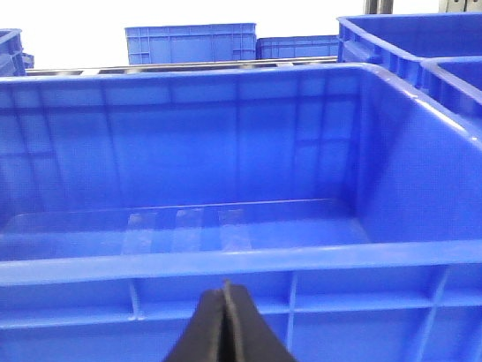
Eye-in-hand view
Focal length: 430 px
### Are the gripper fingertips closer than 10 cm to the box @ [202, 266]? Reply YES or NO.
YES

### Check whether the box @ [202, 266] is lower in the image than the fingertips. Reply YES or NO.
NO

